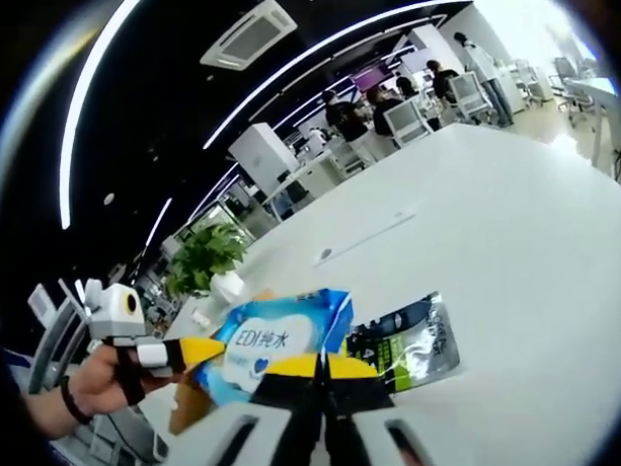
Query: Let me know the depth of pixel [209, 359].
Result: around 17.0 cm
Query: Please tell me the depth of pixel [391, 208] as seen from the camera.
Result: around 52.0 cm
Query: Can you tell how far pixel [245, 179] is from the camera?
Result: around 591.8 cm
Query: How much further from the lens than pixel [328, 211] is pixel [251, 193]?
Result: around 512.4 cm
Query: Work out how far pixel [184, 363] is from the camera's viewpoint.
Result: around 15.5 cm
